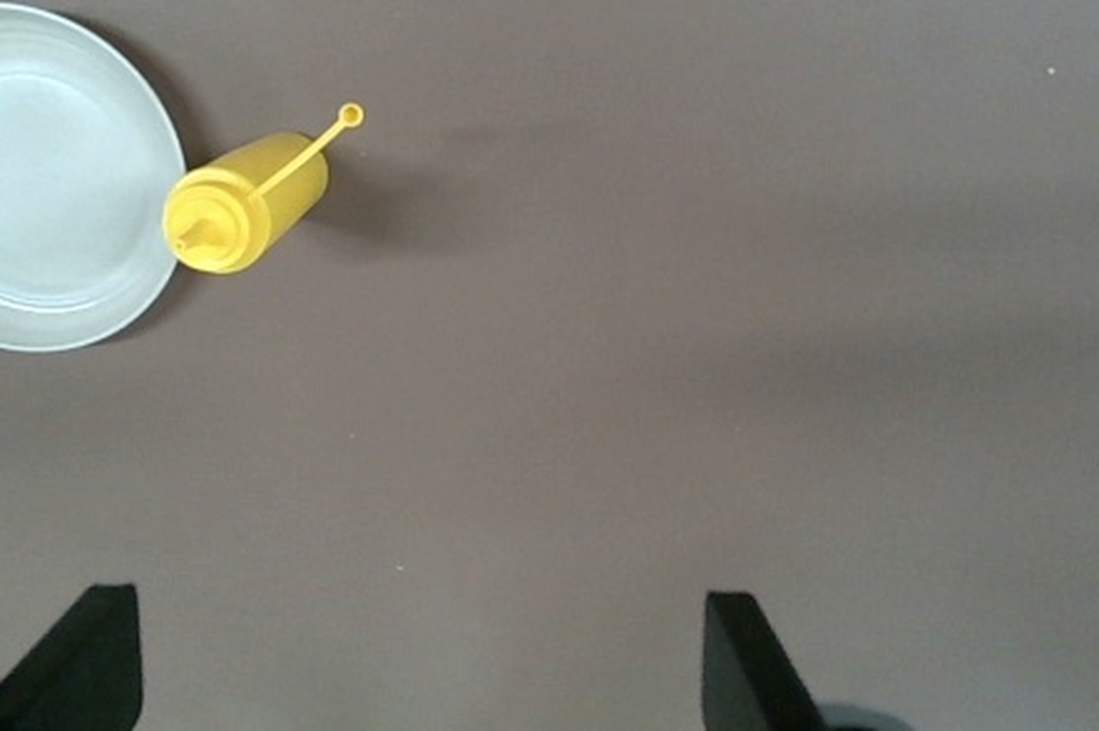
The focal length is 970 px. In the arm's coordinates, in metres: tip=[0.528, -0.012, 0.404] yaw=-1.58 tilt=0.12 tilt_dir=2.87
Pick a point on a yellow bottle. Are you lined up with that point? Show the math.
Yellow bottle: at (234, 202)
Spot straight below the gripper: (489, 204)
Gap right in the image ≈ -0.104 m
Gap up in the image ≈ 0.028 m
Image right, in the arm's axes = (cos(yaw), sin(yaw)) = (cos(-1.58), sin(-1.58)) = (-0.009, -1.000)
Image up, in the arm's axes = (-sin(yaw), cos(yaw)) = (1.000, -0.009)
Move = gap right × image right + gap up × image up = -0.104 × (-0.009, -1.000) + 0.028 × (1.000, -0.009) = (0.029, 0.104) m
Goal = tip + move = (0.528, -0.012) + (0.029, 0.104) = (0.557, 0.092) m
Distance to move = √(0.029² + 0.104²) = 0.108 m
Lined up (within 0.02 m)? 0.108 ≥ 0.02, so no
